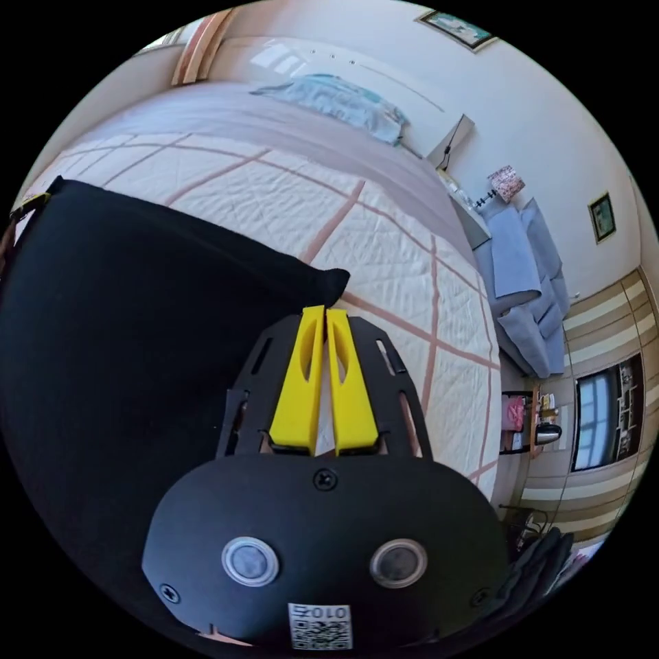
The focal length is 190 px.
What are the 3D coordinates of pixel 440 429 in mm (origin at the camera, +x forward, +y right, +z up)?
(202, 138, -117)

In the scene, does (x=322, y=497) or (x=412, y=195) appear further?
(x=412, y=195)

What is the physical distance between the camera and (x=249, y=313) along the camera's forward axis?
15.4 centimetres

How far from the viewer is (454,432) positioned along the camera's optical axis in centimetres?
21.0

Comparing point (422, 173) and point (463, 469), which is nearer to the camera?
point (463, 469)

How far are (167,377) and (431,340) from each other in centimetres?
28.9

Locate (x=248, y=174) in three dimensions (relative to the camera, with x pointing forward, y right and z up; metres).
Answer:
(0.212, -0.123, 0.241)

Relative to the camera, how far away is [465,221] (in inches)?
43.20

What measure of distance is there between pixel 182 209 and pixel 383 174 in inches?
19.34

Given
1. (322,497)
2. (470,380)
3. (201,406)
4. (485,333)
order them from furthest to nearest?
(485,333)
(470,380)
(201,406)
(322,497)

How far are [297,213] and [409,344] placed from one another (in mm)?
218

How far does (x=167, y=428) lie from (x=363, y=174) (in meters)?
0.54

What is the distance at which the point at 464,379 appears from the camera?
0.25 m

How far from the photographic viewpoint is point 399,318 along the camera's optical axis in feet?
0.74

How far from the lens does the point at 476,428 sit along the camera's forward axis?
0.758 ft

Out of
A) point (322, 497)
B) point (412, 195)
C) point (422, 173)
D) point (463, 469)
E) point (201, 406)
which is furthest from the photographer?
point (422, 173)

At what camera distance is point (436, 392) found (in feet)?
0.71

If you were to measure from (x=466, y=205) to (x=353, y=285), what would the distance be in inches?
64.44

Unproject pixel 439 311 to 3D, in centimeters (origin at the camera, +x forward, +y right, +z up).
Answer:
(27.0, 16.9, 3.7)

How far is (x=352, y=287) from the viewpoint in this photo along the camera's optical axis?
0.694 feet

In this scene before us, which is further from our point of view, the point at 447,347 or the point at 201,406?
the point at 447,347

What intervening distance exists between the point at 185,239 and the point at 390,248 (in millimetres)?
270

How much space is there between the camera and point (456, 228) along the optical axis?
502mm
